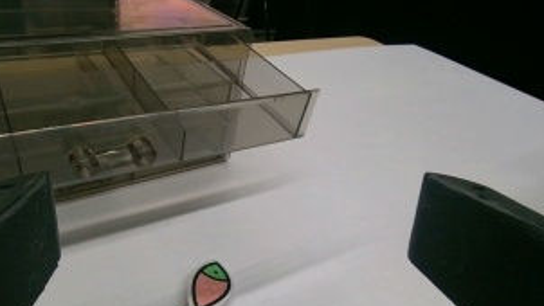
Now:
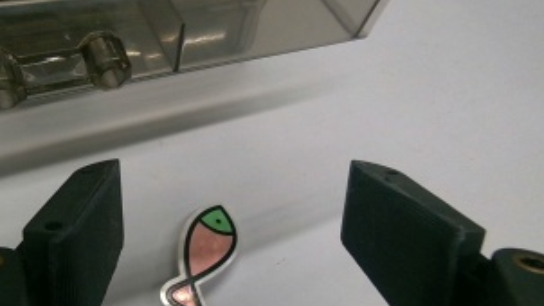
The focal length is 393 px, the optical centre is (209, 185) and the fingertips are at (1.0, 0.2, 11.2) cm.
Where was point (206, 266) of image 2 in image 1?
[209, 301]
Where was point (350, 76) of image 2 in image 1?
[308, 170]
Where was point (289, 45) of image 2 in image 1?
[252, 143]
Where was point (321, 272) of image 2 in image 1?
out of view
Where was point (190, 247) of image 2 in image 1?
[196, 289]
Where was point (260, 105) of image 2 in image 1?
[241, 193]
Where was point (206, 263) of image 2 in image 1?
[209, 299]
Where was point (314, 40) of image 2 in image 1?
[268, 139]
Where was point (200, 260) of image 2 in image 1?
[205, 297]
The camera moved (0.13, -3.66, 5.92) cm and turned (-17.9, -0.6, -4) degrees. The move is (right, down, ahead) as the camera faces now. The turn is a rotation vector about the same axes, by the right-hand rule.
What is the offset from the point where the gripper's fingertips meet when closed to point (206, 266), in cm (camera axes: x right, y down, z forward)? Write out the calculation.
Same point in image 1: (209, 301)
Lens distortion: small
Corrected for the turn = (209, 301) rotated by (17.9, 0.6, 4) degrees = (210, 175)
Disparity in y = 175 - 266 = -91 px
Pixels from centre = 175 - 185 = -10 px
Depth = (focal length * move down - pixels from centre * move ahead) / disparity = (393 * (-3.66) - (-10) * 5.92) / (-91) = (-1438.38 - (-59.2)) / (-91) = -1379.18 / (-91) = 15.2 cm
Right of the camera = (x - centre x) * depth / focal length = (206 - 209) * 15.2 / 393 = -0.1 cm
Down from the camera = (y - centre y) * depth / focal length = (266 - 185) * 15.2 / 393 = 3.1 cm
Offset = (right, down, depth) - fingertips = (-0.1, 3.1, 15.2) - (1.0, 0.2, 11.2) = (-1.1, 2.9, 4.0) cm
Would the fingertips close on that exact spot? no
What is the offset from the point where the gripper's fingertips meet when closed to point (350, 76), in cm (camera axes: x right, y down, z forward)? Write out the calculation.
Same point in image 1: (308, 170)
Lens distortion: small
Corrected for the turn = (308, 170) rotated by (17.9, 0.6, 4) degrees = (324, 49)
Disparity in y = 49 - 76 = -27 px
Pixels from centre = 49 - 185 = -136 px
Depth = (focal length * move down - pixels from centre * move ahead) / disparity = (393 * (-3.66) - (-136) * 5.92) / (-27) = (-1438.38 - (-805.12)) / (-27) = -633.26 / (-27) = 23.5 cm
Right of the camera = (x - centre x) * depth / focal length = (350 - 209) * 23.5 / 393 = 8.4 cm
Down from the camera = (y - centre y) * depth / focal length = (76 - 185) * 23.5 / 393 = -6.5 cm
Offset = (right, down, depth) - fingertips = (8.4, -6.5, 23.5) - (1.0, 0.2, 11.2) = (7.4, -6.7, 12.3) cm
Would the fingertips close on that exact spot? no
